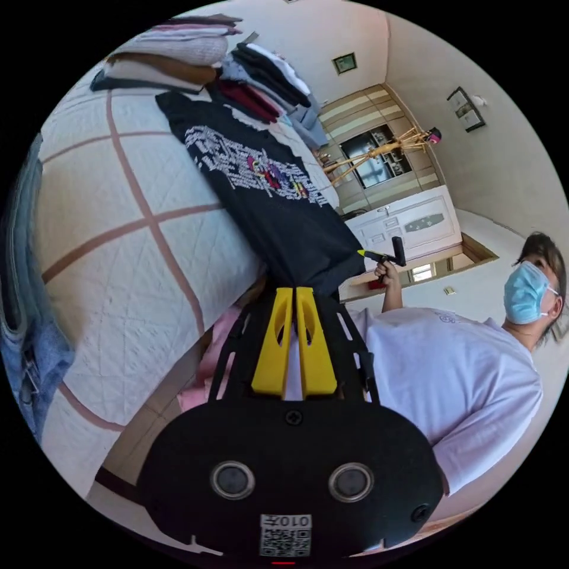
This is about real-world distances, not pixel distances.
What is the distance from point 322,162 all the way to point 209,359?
322.7 cm

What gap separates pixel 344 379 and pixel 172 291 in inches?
8.37

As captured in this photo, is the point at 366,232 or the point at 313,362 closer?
the point at 313,362

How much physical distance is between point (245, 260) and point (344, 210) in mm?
4377

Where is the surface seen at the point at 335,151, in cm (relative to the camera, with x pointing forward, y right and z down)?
(308.1, 116.7, -336.5)

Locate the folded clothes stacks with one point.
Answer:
(195, 54)

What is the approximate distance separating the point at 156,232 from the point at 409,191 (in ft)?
16.182

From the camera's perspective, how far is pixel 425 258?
2182 millimetres

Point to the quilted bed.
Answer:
(118, 237)

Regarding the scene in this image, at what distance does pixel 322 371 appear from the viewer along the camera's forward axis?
6.8cm

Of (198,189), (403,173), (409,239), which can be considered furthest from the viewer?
(403,173)

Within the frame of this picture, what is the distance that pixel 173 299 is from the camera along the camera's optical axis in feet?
0.604

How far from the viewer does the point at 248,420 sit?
45 mm

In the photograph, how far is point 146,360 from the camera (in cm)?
14.5

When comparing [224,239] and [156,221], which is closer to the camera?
[156,221]

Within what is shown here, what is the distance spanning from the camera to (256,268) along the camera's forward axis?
34.0cm

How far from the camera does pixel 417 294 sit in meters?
1.561

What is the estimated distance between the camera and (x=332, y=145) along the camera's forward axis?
3.005 metres

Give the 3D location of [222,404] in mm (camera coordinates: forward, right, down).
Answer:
(49, -24, 41)

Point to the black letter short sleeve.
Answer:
(266, 195)
